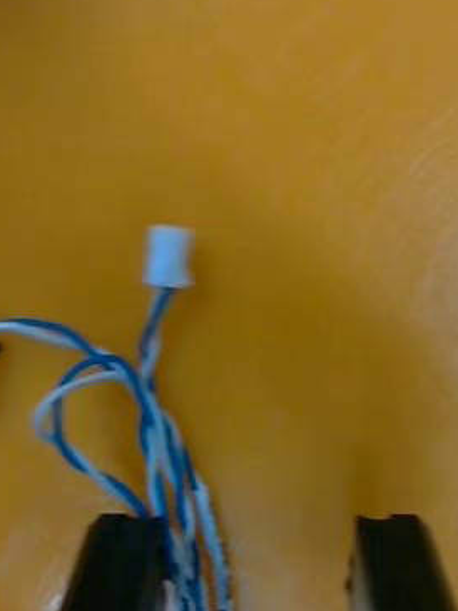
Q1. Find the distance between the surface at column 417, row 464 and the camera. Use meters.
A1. 0.113 m

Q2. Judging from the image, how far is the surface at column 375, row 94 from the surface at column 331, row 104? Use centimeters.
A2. 0.7 cm

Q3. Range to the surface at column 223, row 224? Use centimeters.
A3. 10.2 cm

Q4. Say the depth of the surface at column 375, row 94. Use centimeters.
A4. 9.5 cm

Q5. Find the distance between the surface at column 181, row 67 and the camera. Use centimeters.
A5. 9.5 cm

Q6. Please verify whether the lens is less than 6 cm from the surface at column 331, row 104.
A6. no

